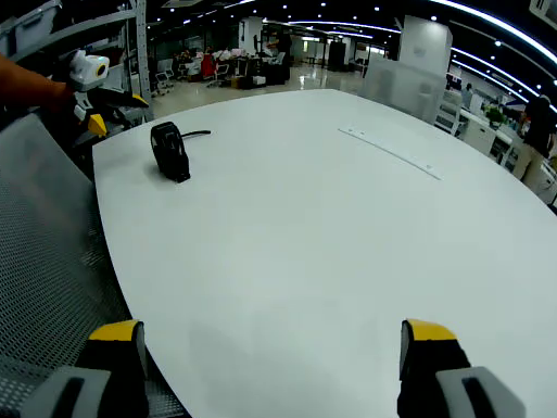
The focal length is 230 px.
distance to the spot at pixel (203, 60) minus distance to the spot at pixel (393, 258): 155.9 in
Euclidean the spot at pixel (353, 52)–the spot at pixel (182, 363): 286.0 in
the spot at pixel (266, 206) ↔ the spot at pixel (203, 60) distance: 213.5 in
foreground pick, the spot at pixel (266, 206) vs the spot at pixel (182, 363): The spot at pixel (182, 363)
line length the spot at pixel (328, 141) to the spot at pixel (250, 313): 16.9 in
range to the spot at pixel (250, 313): 7.8 in
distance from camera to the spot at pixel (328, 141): 20.2 in
